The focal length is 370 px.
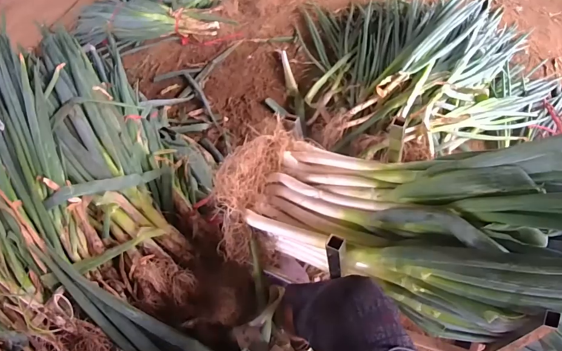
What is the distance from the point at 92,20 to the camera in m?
1.75

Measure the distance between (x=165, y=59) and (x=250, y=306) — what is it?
48.58 inches

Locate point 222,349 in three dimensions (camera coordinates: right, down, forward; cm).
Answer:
(-15.0, 44.4, 86.2)

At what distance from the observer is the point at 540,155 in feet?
1.54

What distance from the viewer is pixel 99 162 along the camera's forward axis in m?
0.82

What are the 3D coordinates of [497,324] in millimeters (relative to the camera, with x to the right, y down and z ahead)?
(333, 251, 486)

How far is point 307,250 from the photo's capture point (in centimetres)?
75.3

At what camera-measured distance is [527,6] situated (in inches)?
60.73

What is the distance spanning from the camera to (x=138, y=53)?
170.2 centimetres

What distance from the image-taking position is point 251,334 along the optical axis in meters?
0.81

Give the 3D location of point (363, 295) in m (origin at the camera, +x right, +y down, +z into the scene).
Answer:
(0.115, 0.175, 0.509)

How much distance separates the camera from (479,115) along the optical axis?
1.08m

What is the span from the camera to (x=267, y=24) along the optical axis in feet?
5.50
